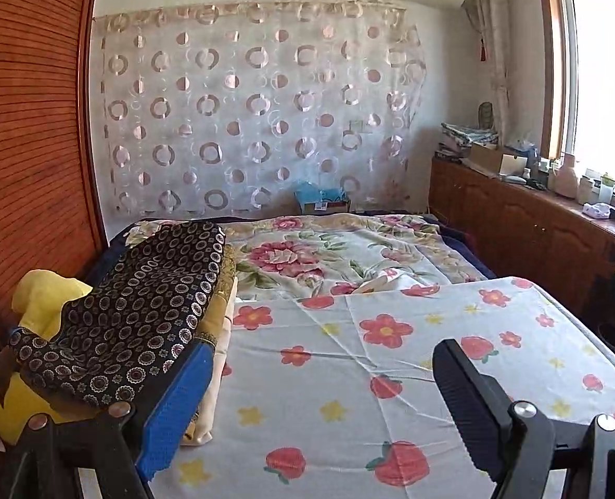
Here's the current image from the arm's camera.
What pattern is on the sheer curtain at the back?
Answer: It has a pattern of rings and solid dots.
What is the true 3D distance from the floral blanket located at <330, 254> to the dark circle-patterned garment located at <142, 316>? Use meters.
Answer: 0.95
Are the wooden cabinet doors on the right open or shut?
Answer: The wooden cabinet doors are shut.
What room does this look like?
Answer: A bedroom
